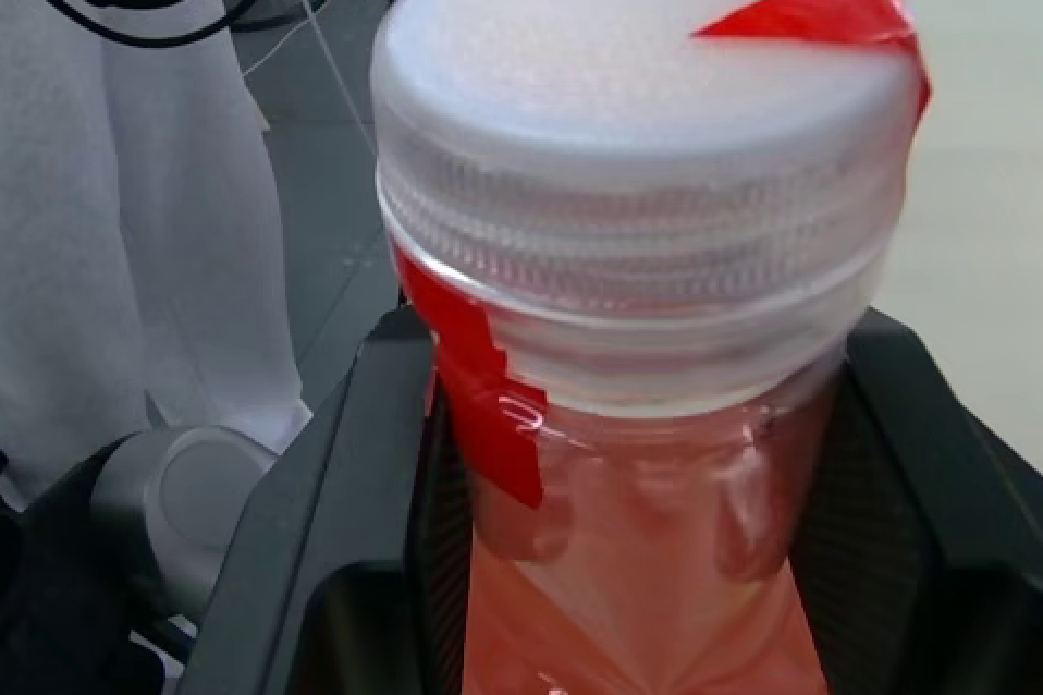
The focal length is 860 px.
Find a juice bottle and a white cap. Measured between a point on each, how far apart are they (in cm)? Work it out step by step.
Juice bottle: pixel (686, 330), depth ≈ 5.6 cm
White cap: pixel (541, 199), depth ≈ 5.3 cm
Offset across the image ≈ 1.3 cm
Depth offset = 5.6 − 5.3 = 0.3 cm
Straight-line distance = √(offset across the image² + depth offset²) = √(1.3² + 0.3²) = 1.3 cm
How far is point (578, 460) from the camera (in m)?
0.065
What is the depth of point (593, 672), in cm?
8.5
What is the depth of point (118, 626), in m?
0.370
